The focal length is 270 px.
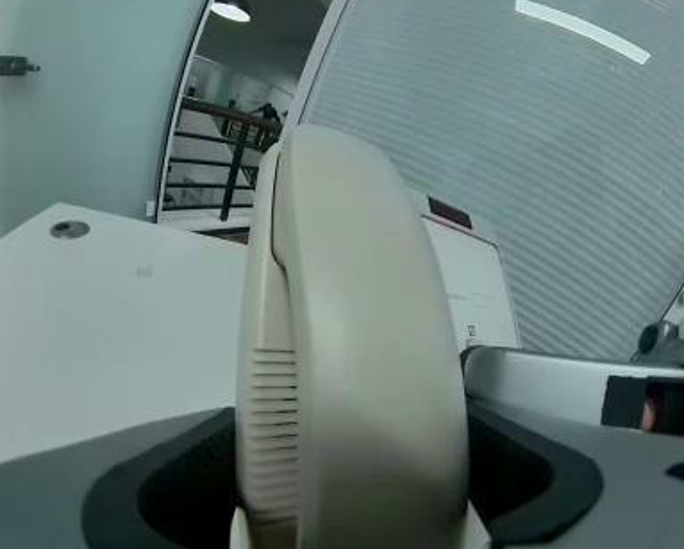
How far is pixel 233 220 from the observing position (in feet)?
6.575

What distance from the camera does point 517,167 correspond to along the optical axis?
469 millimetres

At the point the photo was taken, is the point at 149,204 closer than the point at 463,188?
No

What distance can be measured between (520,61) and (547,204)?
1.022 ft

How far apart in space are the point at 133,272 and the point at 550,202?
0.722 metres

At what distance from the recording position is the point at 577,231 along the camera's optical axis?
0.429 metres

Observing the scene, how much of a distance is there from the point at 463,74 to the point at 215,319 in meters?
0.670

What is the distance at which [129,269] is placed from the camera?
30.0 centimetres

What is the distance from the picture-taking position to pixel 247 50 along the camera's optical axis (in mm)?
3515

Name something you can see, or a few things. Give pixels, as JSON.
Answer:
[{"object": "curved cream handset", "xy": [354, 417]}]

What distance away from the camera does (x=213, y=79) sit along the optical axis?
428.7cm

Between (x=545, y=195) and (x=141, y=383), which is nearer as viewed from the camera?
(x=141, y=383)

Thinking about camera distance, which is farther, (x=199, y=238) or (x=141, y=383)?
(x=199, y=238)

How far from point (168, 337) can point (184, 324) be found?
25mm

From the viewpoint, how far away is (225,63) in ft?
12.723

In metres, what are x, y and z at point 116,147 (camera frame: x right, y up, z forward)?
(-1.011, 0.562, 0.927)

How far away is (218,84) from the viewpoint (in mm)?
4401

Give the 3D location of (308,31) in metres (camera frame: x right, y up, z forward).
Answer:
(-0.503, 3.493, 3.032)
